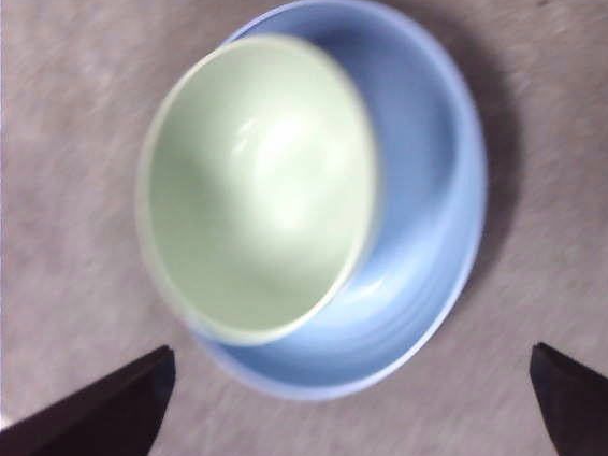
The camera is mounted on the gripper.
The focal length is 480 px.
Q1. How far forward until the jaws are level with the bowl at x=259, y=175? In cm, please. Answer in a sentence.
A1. Moving straight along its axis, the tool tip reaches the level of the bowl at x=259, y=175 after 18.6 cm.

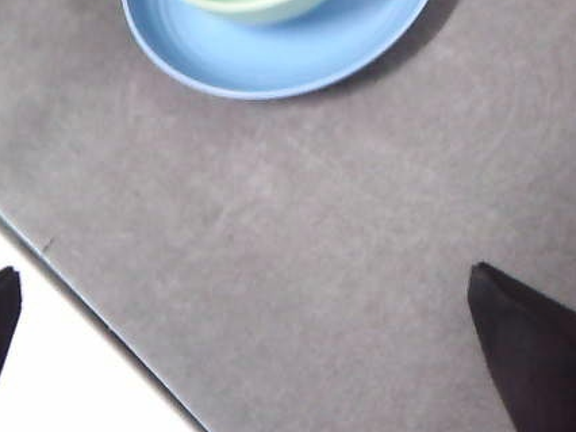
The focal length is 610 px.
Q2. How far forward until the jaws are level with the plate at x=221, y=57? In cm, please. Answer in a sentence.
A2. Moving straight along its axis, the tool tip reaches the level of the plate after 26.6 cm.

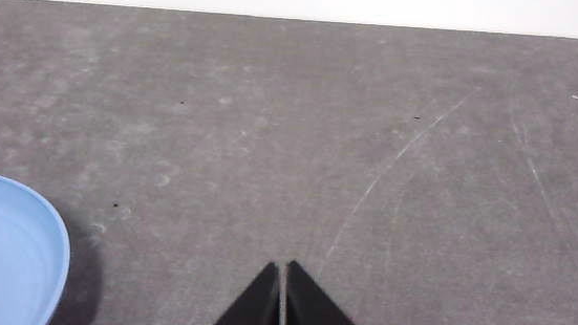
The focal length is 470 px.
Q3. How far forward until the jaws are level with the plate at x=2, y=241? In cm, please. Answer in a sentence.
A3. Moving straight along its axis, the tool tip reaches the level of the plate after 14.6 cm.

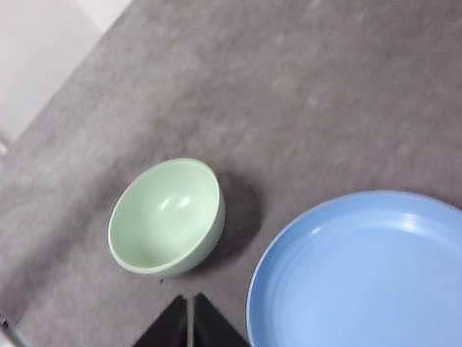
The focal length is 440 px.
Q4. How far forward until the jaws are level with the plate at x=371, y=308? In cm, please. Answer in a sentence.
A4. Moving straight along its axis, the tool tip reaches the level of the plate after 20.3 cm.

